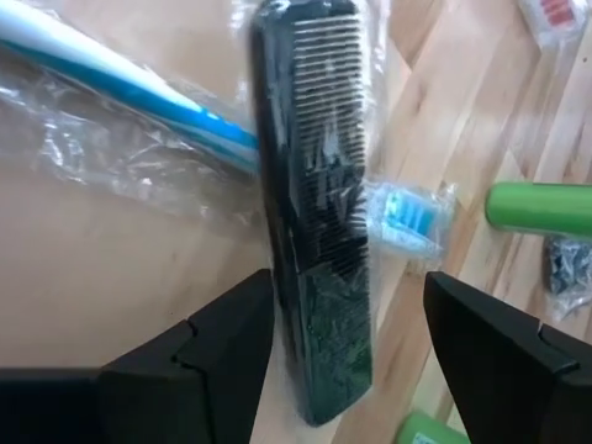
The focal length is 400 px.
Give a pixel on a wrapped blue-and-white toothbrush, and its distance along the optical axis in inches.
106,88, 2.9 in
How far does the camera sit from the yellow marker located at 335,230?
not in view
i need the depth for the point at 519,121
roughly 8.2 in
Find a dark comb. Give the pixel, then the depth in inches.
316,223, 3.7 in
